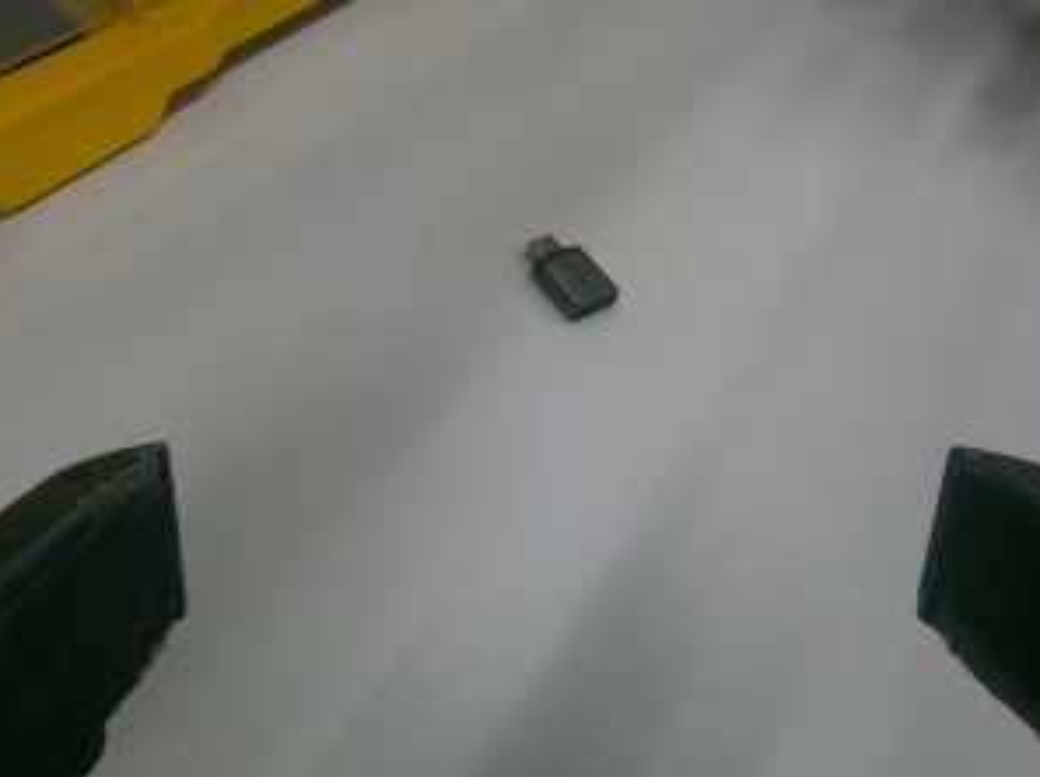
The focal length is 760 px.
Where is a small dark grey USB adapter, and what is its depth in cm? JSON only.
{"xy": [572, 278], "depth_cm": 19.8}
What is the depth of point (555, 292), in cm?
19.8
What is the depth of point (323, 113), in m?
0.238
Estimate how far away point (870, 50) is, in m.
0.301
